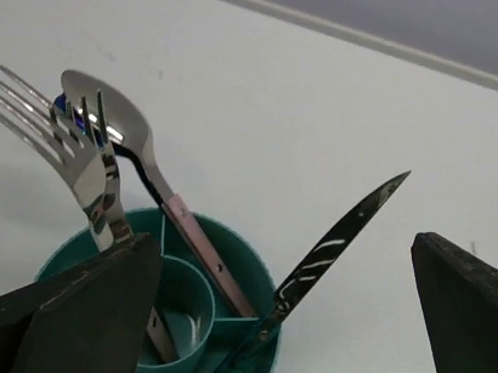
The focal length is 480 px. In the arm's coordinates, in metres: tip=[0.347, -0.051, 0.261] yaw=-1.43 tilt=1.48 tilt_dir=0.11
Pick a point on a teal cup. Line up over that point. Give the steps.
Teal cup: at (258, 371)
Going straight down, the gripper lands at: (222, 363)
Error right in the picture ≈ 0.024 m
Error up in the picture ≈ 0.001 m
Picture right, in the arm's axes = (cos(yaw), sin(yaw)) = (cos(-1.43), sin(-1.43)) = (0.140, -0.990)
Picture up, in the arm's axes = (-sin(yaw), cos(yaw)) = (0.990, 0.140)
Move = error right · picture right + error up · picture up = 0.024 · (0.140, -0.990) + 0.001 · (0.990, 0.140) = (0.004, -0.024) m
Goal = tip + move = (0.347, -0.051) + (0.004, -0.024) = (0.351, -0.075) m
Length of the move = √(0.004² + (-0.024)²) = 0.024 m
Lined up before the move (within 0.02 m)? 0.024 ≥ 0.02, so no
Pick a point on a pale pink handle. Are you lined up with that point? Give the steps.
Pale pink handle: at (197, 237)
Going straight down, the gripper lands at: (222, 363)
Error right in the picture ≈ -0.024 m
Error up in the picture ≈ 0.075 m
Picture right, in the arm's axes = (cos(yaw), sin(yaw)) = (cos(-1.43), sin(-1.43)) = (0.140, -0.990)
Picture up, in the arm's axes = (-sin(yaw), cos(yaw)) = (0.990, 0.140)
Move = error right · picture right + error up · picture up = -0.024 · (0.140, -0.990) + 0.075 · (0.990, 0.140) = (0.071, 0.034) m
Goal = tip + move = (0.347, -0.051) + (0.071, 0.034) = (0.418, -0.017) m
Length of the move = √(0.071² + 0.034²) = 0.079 m
Lined up (within 0.02 m)? 0.079 ≥ 0.02, so no
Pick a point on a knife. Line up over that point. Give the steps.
Knife: at (343, 237)
Going straight down, the gripper lands at: (222, 363)
Error right in the picture ≈ 0.056 m
Error up in the picture ≈ 0.058 m
Picture right, in the arm's axes = (cos(yaw), sin(yaw)) = (cos(-1.43), sin(-1.43)) = (0.140, -0.990)
Picture up, in the arm's axes = (-sin(yaw), cos(yaw)) = (0.990, 0.140)
Move = error right · picture right + error up · picture up = 0.056 · (0.140, -0.990) + 0.058 · (0.990, 0.140) = (0.065, -0.047) m
Goal = tip + move = (0.347, -0.051) + (0.065, -0.047) = (0.412, -0.098) m
Length of the move = √(0.065² + (-0.047)²) = 0.080 m
Lined up before the move (within 0.02 m)? 0.080 ≥ 0.02, so no
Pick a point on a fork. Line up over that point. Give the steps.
Fork: at (81, 164)
Going straight down, the gripper lands at: (222, 363)
Error right in the picture ≈ -0.083 m
Error up in the picture ≈ 0.064 m
Picture right, in the arm's axes = (cos(yaw), sin(yaw)) = (cos(-1.43), sin(-1.43)) = (0.140, -0.990)
Picture up, in the arm's axes = (-sin(yaw), cos(yaw)) = (0.990, 0.140)
Move = error right · picture right + error up · picture up = -0.083 · (0.140, -0.990) + 0.064 · (0.990, 0.140) = (0.052, 0.091) m
Goal = tip + move = (0.347, -0.051) + (0.052, 0.091) = (0.399, 0.040) m
Length of the move = √(0.052² + 0.091²) = 0.105 m
Lined up before the move (within 0.02 m)? 0.105 ≥ 0.02, so no
